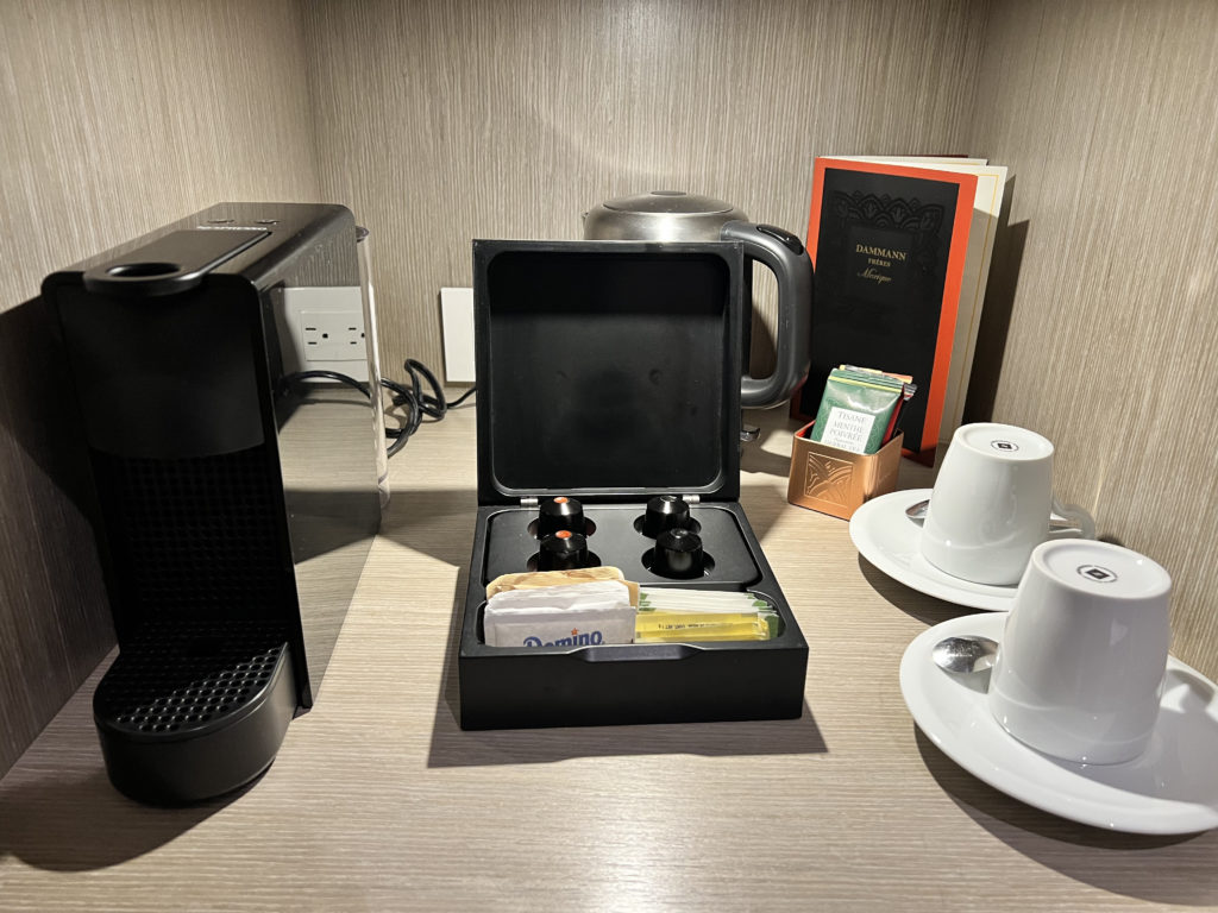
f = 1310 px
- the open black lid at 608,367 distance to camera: 71 centimetres.
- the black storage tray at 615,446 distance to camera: 71 centimetres.
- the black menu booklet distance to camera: 81 centimetres.
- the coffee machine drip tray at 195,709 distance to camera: 53 centimetres.
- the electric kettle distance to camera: 74 centimetres.
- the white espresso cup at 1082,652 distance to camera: 53 centimetres.
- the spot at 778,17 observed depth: 86 centimetres.
